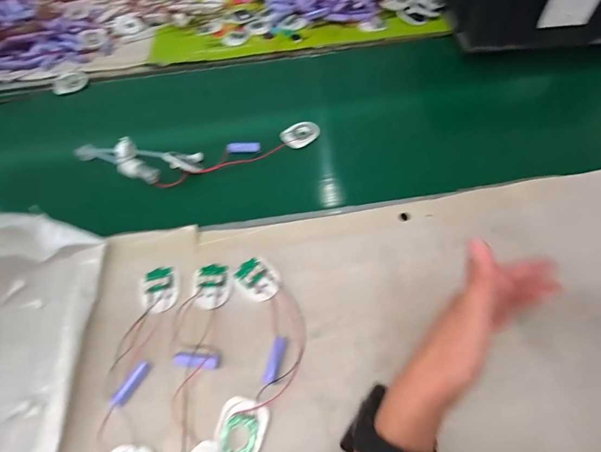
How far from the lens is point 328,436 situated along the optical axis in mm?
353

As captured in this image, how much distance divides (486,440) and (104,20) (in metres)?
1.05

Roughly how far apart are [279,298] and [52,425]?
0.850 feet

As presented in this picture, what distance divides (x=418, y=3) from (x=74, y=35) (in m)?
0.78

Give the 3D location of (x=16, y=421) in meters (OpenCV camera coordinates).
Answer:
(-0.309, 0.212, 0.382)

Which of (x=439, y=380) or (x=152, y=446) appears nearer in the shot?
(x=439, y=380)

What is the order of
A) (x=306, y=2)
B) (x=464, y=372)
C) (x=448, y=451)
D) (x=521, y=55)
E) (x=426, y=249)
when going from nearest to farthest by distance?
(x=464, y=372) < (x=448, y=451) < (x=426, y=249) < (x=521, y=55) < (x=306, y=2)

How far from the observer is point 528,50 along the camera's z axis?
0.71 metres

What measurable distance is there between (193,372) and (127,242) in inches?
8.04

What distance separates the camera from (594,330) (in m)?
0.39

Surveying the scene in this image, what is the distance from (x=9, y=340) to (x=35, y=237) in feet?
0.44

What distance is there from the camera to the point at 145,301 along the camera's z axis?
1.452 feet

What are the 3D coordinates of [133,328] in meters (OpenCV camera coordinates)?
(-0.194, 0.119, 0.409)

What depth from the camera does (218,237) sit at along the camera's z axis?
0.49m

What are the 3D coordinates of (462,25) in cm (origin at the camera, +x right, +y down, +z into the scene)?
(33.4, -41.1, 72.4)

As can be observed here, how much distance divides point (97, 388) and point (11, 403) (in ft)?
0.34

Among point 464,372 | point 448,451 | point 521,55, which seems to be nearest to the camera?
point 464,372

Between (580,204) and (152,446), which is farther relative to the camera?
(580,204)

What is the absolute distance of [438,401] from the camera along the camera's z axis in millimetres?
260

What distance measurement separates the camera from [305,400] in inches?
14.70

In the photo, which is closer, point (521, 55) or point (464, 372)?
point (464, 372)

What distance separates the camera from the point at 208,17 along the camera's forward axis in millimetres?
832

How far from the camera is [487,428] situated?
34.1 centimetres
